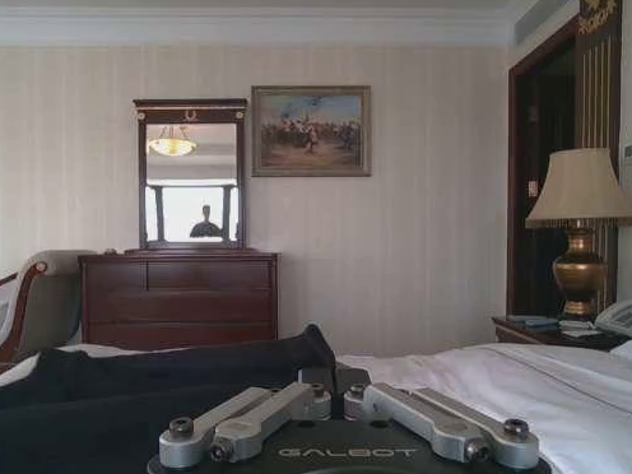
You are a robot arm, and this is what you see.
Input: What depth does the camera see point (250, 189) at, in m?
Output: 3.40
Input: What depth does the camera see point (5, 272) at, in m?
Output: 3.32
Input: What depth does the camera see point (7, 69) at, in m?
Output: 3.34
